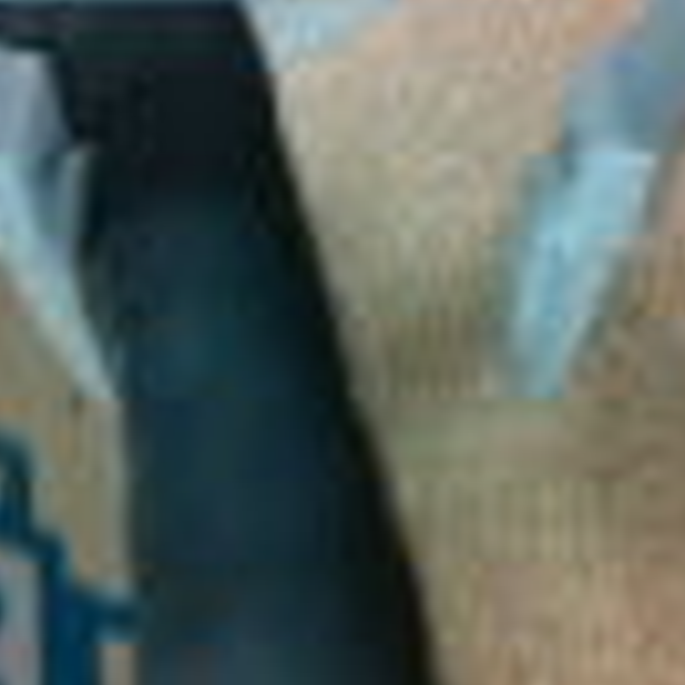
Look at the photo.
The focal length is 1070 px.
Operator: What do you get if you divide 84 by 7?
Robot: 12
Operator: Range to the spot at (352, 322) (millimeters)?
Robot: 329mm
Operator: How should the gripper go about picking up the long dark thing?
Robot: Keep one finger on each side of it, then close slowly and stop once both touch it, since it's unclear how firm it is.
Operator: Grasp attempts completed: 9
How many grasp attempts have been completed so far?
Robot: 9 grasp attempts have been completed.
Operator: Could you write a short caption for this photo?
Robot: A gripper's pale fingers open on either side of a long, dark object above a speckled surface.
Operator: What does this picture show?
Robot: A blurry close-up shows two pale gripper fingers around a long dark object, with a speckled tan surface on the right and a tan area with blue markings at the lower left.
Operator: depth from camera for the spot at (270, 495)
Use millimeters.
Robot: 109mm
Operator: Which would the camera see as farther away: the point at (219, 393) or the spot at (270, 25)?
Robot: the spot at (270, 25)
